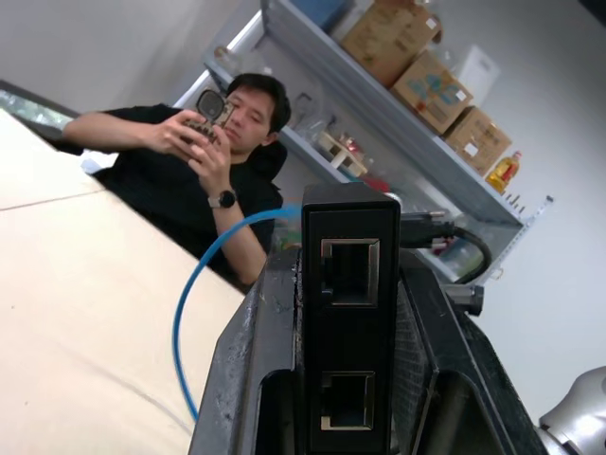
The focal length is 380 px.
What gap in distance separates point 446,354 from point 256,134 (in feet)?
3.370

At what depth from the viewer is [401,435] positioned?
0.226 feet

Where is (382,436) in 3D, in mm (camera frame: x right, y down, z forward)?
(17, 45, 80)

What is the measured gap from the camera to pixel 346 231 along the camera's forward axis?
0.243 feet

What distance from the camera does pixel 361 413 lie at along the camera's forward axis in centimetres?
8.0

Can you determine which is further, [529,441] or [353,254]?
[353,254]

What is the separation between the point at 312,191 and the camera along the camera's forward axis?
92mm

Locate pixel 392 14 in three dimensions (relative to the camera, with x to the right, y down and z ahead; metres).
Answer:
(0.348, -0.833, 1.433)

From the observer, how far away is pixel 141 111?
36.99 inches

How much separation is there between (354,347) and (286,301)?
0.019 meters

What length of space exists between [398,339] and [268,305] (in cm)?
2.8

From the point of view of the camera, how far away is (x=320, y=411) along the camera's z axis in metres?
0.079

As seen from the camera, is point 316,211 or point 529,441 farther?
point 316,211

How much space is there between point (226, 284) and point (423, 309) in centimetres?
64.6

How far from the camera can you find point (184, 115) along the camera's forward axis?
2.570 feet

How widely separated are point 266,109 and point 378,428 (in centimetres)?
101.7

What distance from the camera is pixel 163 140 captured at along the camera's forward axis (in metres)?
0.770

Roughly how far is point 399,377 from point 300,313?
0.080 feet

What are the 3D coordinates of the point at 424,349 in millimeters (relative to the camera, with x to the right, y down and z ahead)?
(20, 20, 61)

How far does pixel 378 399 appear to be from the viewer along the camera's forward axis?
0.079 m
